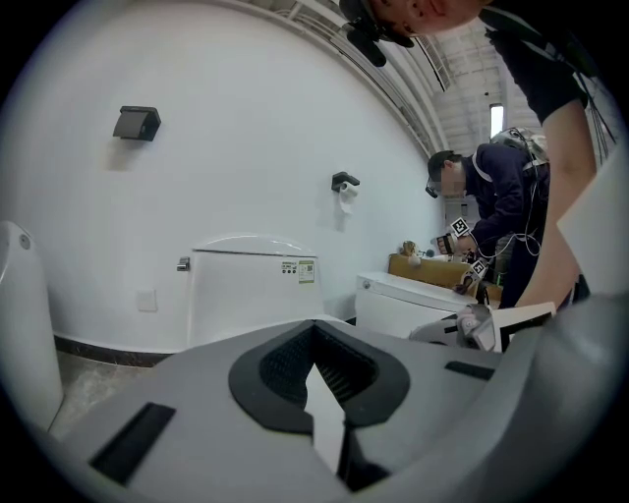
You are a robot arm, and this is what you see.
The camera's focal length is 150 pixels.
Guess how far pixel <278, 307> is from the lens. Use a full sentence.
The depth at pixel <278, 307> is 392 mm.

what depth is pixel <319, 141> at
Use a full sentence.
Seen from the camera, pixel <319, 141> lies at a depth of 808 mm.

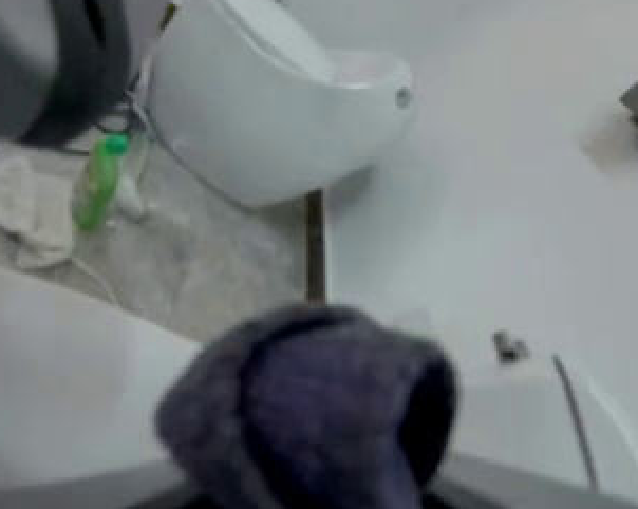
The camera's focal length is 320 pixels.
Guess how far pixel <60, 172> is from the lens. Use a full sentence.
The depth at pixel <60, 172> is 565 mm.

what depth is pixel <486, 455> at
Use a full sentence.
Seen from the camera, pixel <486, 455> lies at a depth of 212 mm.

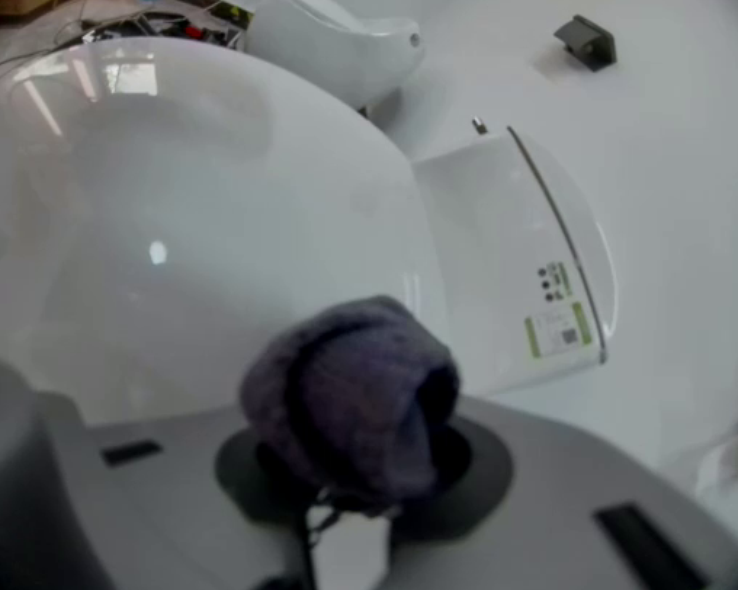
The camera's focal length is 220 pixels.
Guess how far pixel <453, 304> is from the lens. Use a full sentence.
The depth at pixel <453, 304> is 289 mm.

what depth is pixel <557, 262> at
Use a full sentence.
Seen from the camera, pixel <557, 262> lies at a depth of 220 mm.

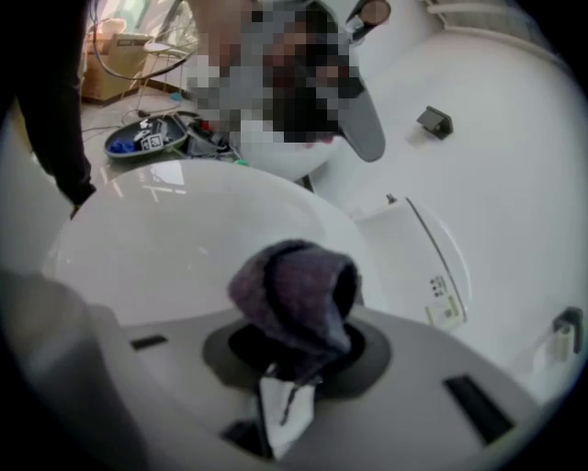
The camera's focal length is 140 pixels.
Guess how far pixel <368, 204> is from the lens. Use a full sentence.
The depth at pixel <368, 204> is 771 mm.

what depth is pixel <356, 222> at
Use a full sentence.
Seen from the camera, pixel <356, 222> lies at a depth of 414 mm.

